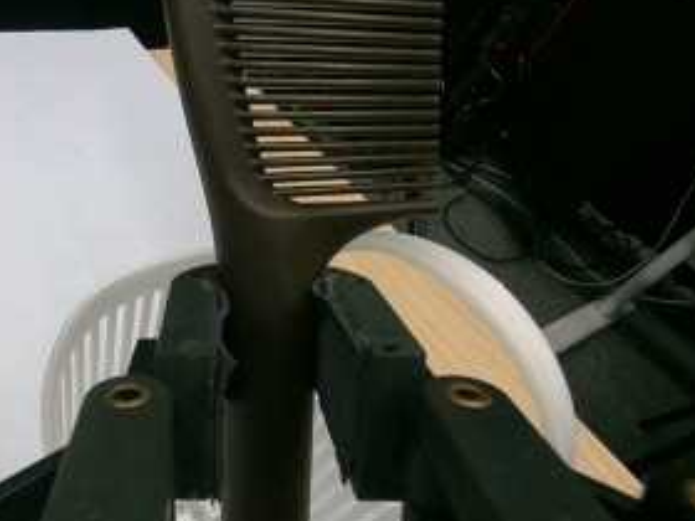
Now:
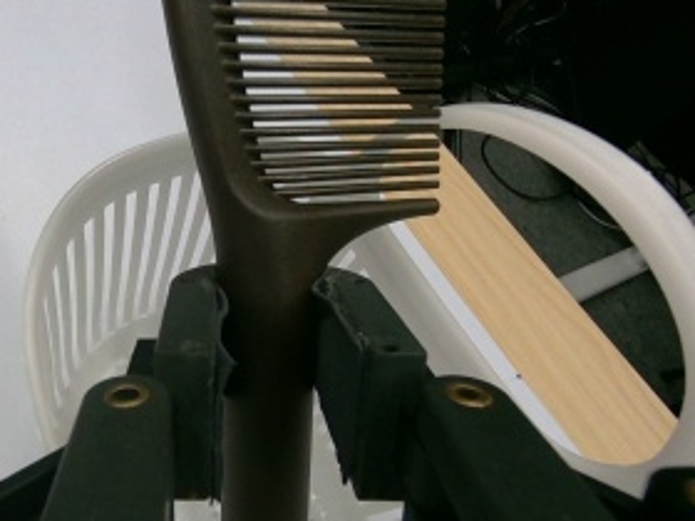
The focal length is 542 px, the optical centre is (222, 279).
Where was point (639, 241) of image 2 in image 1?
[505, 335]
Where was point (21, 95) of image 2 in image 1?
[16, 211]
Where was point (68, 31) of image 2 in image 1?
[55, 151]
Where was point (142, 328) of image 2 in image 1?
hidden
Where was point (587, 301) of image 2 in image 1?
[561, 355]
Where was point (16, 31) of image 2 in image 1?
[9, 154]
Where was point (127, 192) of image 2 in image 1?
[118, 306]
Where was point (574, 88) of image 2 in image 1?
[521, 157]
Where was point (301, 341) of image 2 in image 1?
on the gripper
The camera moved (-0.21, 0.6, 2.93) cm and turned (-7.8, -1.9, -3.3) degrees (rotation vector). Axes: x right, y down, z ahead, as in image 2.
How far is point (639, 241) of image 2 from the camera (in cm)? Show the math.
Match in image 1: (505, 335)
Lens distortion: small
Without the rotation = (505, 335) rotated by (7.8, 1.9, 3.3) degrees = (525, 278)
Parallax in x = 525 − 639 = -114 px
Pixels from centre = 525 − 222 = 303 px
Depth = (focal length × move right − pixels from centre × move ahead) / parallax = (542 × (-0.21) − 303 × 2.93) / (-114) = (-113.82 − 887.79) / (-114) = -1001.61 / (-114) = 8.8 cm
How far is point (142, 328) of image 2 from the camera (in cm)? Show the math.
Match in image 1: hidden, so can't triangulate
Estimated depth ≈ 19.6 cm
